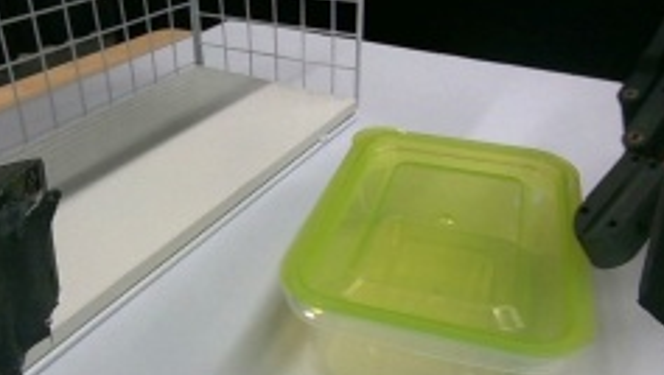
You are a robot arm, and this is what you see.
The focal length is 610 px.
> depth from camera for the spot at pixel column 60, row 261
Reply in plain English.
Around 28.4 centimeters.
> Tell me how far it is between the spot at pixel column 323, row 359 and the spot at pixel column 561, row 54. Reply in plain English.
Just about 60.5 centimeters.
> Which of the spot at pixel column 96, row 256 and the spot at pixel column 287, row 149 is at the greater distance from the camera? Reply in plain English.
The spot at pixel column 287, row 149, it's more distant.
